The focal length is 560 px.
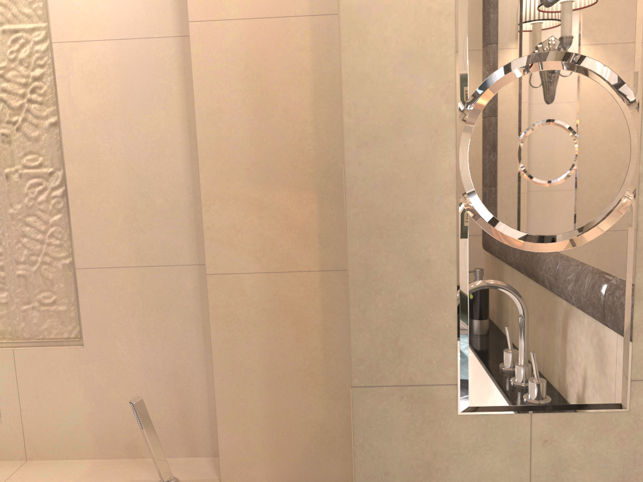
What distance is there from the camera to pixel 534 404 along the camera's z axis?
27.3 inches

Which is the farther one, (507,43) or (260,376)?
(260,376)

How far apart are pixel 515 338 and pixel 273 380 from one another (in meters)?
0.94

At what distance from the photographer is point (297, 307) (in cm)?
147

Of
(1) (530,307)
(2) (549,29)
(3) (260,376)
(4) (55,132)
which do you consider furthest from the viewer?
(4) (55,132)

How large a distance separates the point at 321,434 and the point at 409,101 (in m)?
1.12

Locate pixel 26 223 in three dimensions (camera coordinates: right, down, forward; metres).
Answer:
(-0.87, -0.05, 1.65)

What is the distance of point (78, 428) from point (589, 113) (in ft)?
5.46

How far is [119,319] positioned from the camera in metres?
1.65

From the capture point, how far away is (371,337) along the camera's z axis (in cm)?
69

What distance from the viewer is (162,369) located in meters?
1.67

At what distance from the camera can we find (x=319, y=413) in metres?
1.52

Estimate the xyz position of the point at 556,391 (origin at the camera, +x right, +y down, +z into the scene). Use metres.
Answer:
(0.29, 0.19, 0.69)

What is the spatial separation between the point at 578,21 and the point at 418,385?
0.47 metres

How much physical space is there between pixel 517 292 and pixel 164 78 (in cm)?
122

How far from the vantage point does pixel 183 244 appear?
1.61 meters

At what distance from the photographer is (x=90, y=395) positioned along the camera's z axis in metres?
1.69

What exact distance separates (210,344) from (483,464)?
1085 millimetres

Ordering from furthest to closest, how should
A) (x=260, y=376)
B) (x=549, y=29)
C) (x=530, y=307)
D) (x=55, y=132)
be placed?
(x=55, y=132) → (x=260, y=376) → (x=530, y=307) → (x=549, y=29)

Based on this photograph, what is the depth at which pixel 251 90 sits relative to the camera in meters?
1.40

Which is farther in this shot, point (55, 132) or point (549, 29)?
point (55, 132)

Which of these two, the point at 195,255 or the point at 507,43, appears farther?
the point at 195,255

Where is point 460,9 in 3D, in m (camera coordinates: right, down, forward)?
(0.16, -0.26, 0.63)
